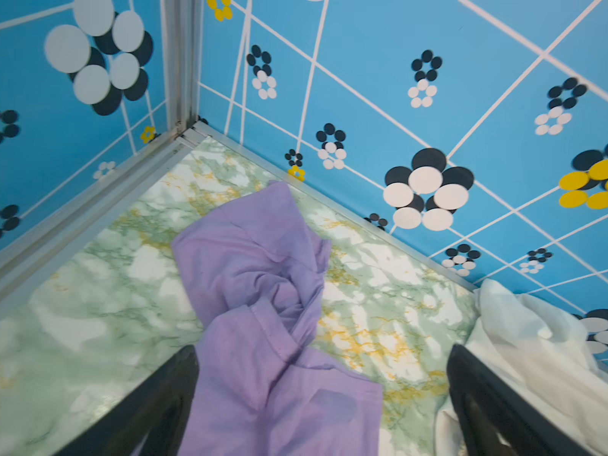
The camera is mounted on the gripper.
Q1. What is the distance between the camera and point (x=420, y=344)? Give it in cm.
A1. around 41.9 cm

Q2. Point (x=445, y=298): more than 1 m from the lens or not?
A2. nope

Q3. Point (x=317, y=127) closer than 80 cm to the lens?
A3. yep

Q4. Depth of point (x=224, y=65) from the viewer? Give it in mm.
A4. around 419 mm

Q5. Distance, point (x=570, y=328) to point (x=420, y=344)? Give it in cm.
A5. around 24.4 cm

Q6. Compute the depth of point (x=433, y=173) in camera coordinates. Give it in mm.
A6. around 422 mm

